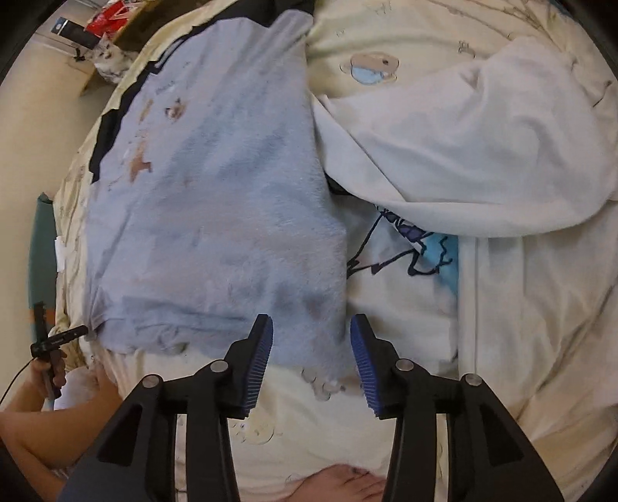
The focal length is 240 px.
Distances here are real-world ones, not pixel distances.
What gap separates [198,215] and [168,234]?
1.69 inches

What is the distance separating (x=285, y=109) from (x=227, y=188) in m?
0.069

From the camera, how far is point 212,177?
0.166m

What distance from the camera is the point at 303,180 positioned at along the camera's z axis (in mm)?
125

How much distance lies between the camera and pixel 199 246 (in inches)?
6.44

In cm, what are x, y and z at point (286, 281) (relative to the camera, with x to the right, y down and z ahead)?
(-1.2, 1.3, 12.8)

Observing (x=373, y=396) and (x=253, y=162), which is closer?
(x=373, y=396)

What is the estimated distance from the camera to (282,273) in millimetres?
129

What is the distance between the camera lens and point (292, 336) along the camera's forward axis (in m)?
0.130

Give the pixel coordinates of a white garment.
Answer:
[483,154]

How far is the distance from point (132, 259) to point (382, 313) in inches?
9.79

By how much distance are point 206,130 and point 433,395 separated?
0.758 ft

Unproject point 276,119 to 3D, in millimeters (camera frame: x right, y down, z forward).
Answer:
(-20, -89, 134)

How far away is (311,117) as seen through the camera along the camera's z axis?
122 mm

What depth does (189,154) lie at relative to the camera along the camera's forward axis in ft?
0.589

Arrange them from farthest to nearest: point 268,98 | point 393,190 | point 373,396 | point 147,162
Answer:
point 147,162
point 268,98
point 393,190
point 373,396

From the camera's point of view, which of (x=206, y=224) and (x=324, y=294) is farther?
(x=206, y=224)

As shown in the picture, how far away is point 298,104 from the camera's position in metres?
0.126
